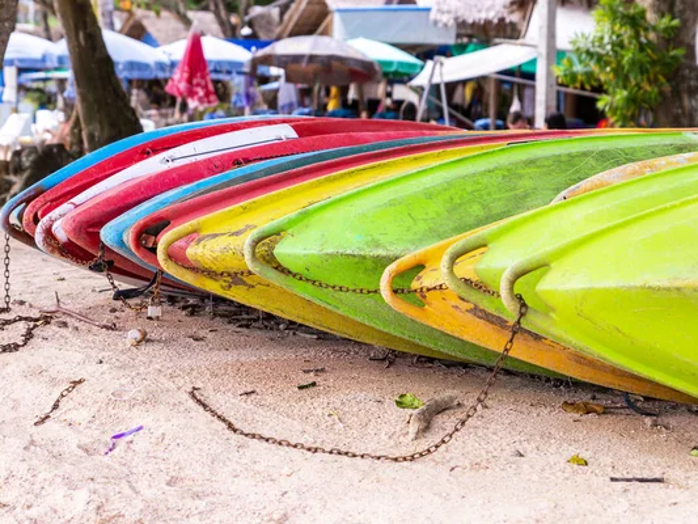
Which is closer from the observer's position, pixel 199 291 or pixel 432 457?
pixel 432 457

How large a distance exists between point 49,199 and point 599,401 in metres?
3.33

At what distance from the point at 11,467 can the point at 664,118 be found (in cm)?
674

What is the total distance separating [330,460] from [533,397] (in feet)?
3.56

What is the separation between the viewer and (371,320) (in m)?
4.10

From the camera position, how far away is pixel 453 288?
330 cm

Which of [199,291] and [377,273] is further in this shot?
[199,291]

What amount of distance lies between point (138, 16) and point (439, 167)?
22361 mm

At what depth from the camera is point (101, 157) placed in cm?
580

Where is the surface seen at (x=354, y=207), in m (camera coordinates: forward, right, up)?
(4.02, 0.02, 0.24)

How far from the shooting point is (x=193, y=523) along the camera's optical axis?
291cm

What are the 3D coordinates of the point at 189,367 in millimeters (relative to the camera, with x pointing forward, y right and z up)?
(4396, -764, -504)

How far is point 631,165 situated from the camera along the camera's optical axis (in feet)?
13.7

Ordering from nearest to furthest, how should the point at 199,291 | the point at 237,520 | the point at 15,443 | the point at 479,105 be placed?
1. the point at 237,520
2. the point at 15,443
3. the point at 199,291
4. the point at 479,105

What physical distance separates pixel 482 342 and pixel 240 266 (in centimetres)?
111

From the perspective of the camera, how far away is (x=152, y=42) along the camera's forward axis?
80.7 feet

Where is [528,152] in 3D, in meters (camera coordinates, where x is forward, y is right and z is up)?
(4.62, 0.90, 0.55)

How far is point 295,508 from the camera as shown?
2961 mm

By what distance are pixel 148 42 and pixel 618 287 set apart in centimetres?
2344

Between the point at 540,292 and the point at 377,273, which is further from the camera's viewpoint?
the point at 377,273

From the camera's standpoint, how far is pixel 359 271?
12.2 feet

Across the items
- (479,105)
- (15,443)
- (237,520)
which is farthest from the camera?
(479,105)

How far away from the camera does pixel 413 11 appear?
51.4 ft
